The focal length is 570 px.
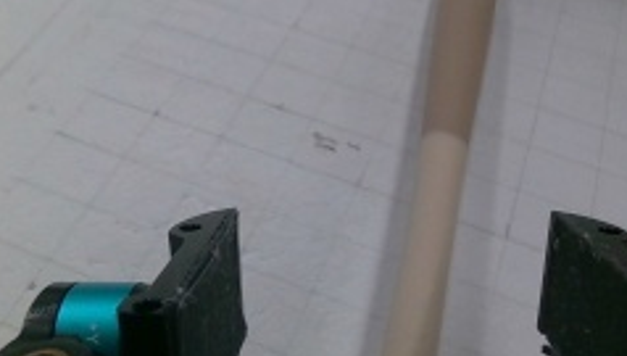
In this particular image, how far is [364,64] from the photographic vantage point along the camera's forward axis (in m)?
0.213

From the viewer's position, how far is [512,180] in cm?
18.5

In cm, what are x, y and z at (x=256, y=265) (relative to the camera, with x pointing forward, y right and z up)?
(16.3, -1.6, -2.5)

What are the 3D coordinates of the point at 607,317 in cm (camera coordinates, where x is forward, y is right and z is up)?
(8.0, 4.3, -2.0)

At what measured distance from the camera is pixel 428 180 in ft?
0.589

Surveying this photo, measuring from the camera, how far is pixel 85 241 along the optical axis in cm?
16.4

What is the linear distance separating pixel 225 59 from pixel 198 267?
0.468 feet

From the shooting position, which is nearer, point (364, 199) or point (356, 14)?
point (364, 199)

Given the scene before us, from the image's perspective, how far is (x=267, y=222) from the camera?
0.561 feet

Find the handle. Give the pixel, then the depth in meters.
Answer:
(438, 185), 0.178 meters

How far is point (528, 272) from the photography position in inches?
6.51

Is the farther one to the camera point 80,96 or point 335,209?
point 80,96

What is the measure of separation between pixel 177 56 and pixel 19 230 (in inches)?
3.20

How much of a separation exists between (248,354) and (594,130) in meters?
0.143

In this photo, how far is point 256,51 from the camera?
0.703ft

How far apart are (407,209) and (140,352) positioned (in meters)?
0.119

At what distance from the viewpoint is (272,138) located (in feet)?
0.624

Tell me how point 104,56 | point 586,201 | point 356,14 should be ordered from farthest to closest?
point 356,14 > point 104,56 > point 586,201
